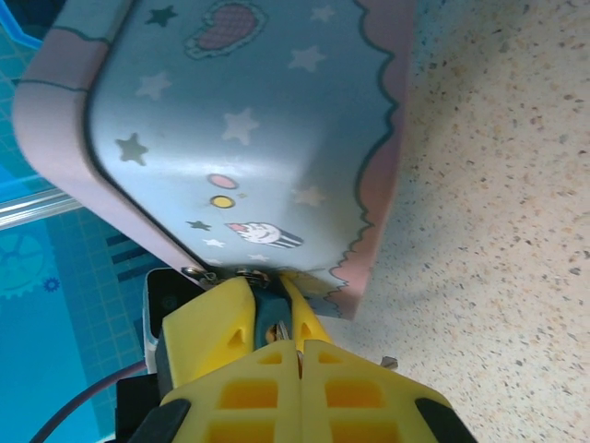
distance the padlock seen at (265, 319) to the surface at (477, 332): 15.7 cm
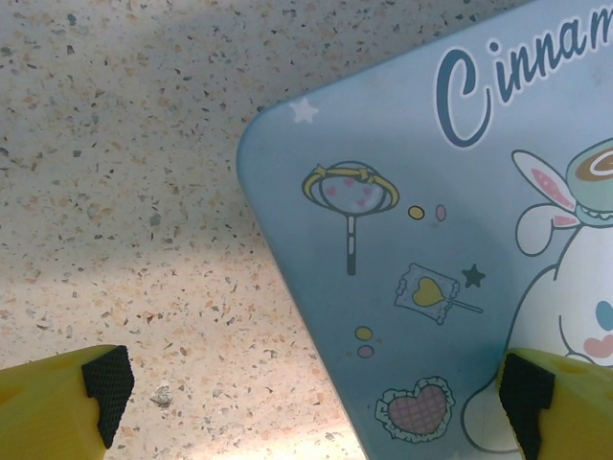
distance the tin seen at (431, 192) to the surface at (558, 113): 4.0 cm
